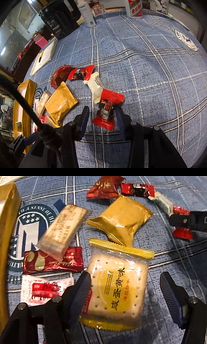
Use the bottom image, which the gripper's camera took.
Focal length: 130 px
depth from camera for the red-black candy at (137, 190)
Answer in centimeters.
19.6 cm
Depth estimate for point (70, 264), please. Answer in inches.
6.0 in
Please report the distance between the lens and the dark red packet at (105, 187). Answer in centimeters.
17.1 cm
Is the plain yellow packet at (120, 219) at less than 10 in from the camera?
Yes
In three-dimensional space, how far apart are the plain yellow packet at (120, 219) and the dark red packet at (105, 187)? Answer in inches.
2.6 in
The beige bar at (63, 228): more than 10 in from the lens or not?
No
